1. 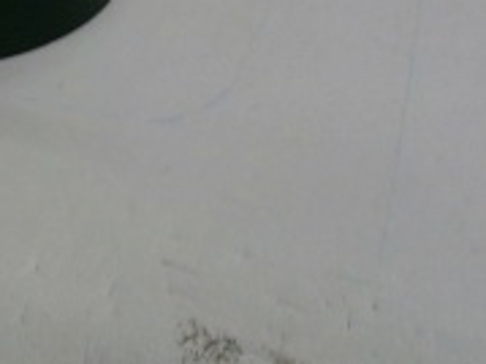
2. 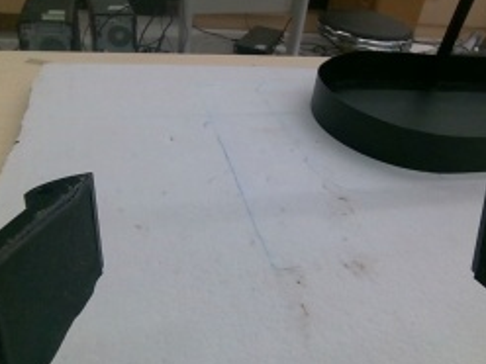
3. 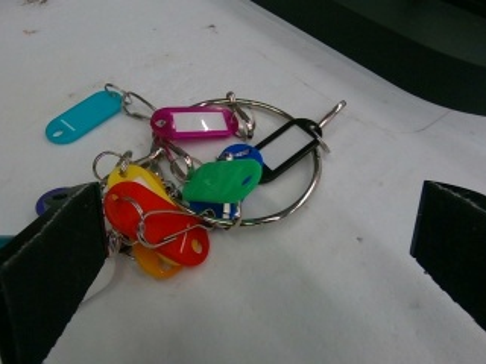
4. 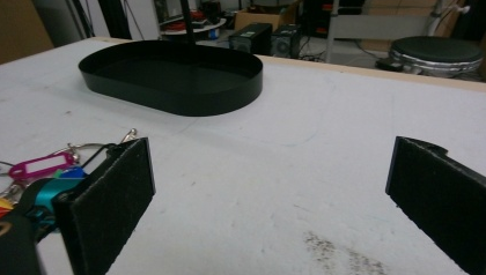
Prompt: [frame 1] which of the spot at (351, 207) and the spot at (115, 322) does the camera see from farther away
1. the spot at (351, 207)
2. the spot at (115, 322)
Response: 1

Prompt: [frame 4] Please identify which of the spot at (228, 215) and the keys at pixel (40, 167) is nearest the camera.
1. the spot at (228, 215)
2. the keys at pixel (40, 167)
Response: 1

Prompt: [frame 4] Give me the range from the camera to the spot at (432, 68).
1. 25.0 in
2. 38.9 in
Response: 2

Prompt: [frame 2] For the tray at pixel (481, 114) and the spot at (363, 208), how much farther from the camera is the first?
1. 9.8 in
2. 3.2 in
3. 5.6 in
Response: 3

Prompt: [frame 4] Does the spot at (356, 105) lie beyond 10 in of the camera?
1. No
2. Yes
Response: 2

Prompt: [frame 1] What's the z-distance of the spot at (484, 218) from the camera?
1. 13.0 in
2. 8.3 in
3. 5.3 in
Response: 2

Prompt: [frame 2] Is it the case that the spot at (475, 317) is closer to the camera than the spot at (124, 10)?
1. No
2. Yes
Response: 2

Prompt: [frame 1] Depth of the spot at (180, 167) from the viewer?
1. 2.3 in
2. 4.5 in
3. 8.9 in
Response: 3

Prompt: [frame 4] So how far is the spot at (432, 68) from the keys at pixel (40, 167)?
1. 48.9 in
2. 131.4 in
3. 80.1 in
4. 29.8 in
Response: 1

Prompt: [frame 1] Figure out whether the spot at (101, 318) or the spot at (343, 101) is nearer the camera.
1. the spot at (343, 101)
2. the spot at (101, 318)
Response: 2

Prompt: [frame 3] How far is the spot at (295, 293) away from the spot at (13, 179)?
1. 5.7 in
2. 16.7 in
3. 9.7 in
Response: 1

